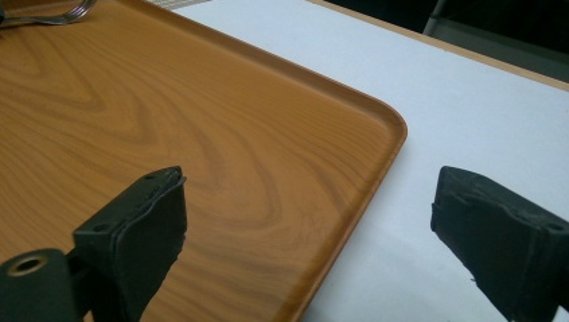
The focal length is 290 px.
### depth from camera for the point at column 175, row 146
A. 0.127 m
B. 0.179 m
B. 0.179 m

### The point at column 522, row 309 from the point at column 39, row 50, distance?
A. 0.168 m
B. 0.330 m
B. 0.330 m

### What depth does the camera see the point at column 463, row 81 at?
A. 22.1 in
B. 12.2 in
B. 12.2 in

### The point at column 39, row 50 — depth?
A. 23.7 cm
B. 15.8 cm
A. 23.7 cm

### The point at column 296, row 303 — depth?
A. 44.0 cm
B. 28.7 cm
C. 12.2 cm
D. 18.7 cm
C. 12.2 cm

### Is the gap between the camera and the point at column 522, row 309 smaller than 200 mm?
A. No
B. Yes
B. Yes

